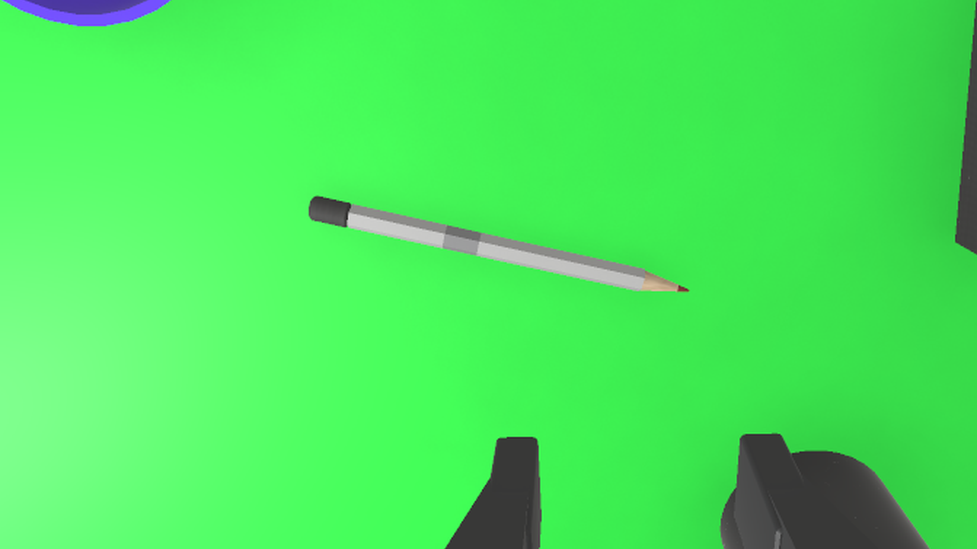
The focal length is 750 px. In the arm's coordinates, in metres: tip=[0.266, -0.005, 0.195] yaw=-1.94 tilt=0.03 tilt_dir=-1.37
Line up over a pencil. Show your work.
Pencil: pixel (487, 245)
Where the gripper would land: (594, 246)
Gap right in the picture ~ -0.037 m
Gap up in the picture ~ 0.004 m
Picture right, in the arm's axes = (cos(yaw), sin(yaw)) = (cos(-1.94), sin(-1.94)) = (-0.361, -0.933)
Picture up, in the arm's axes = (-sin(yaw), cos(yaw)) = (0.933, -0.361)
Move = gap right * picture right + gap up * picture up = -0.037 * (-0.361, -0.933) + 0.004 * (0.933, -0.361) = (0.017, 0.033) m
New position = tip + move = (0.266, -0.005) + (0.017, 0.033) = (0.283, 0.028) m
Distance to move = sqrt(0.017**2 + 0.033**2) = 0.037 m
Lined up before the move (within 0.02 m)? 0.037 >= 0.02, so no
